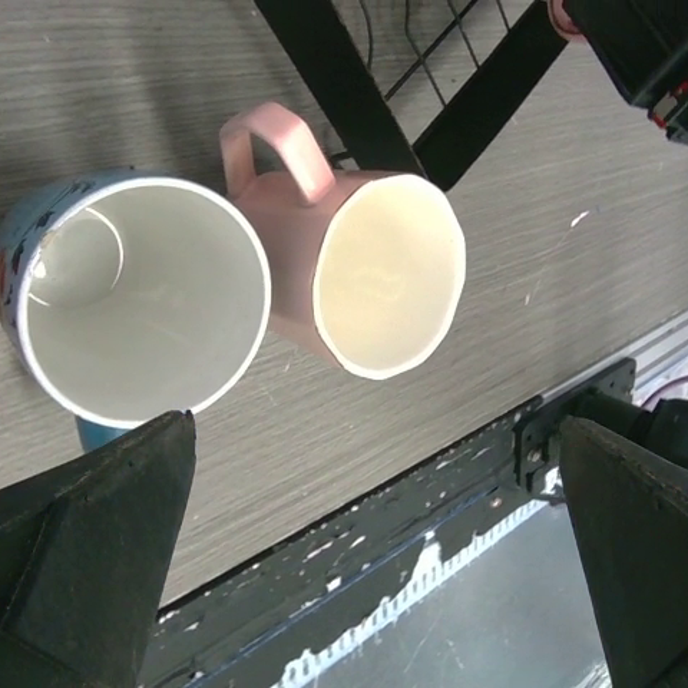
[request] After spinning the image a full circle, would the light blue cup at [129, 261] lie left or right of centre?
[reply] left
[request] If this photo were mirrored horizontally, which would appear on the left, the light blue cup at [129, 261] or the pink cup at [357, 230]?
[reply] the pink cup
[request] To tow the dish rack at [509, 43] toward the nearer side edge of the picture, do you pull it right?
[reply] yes
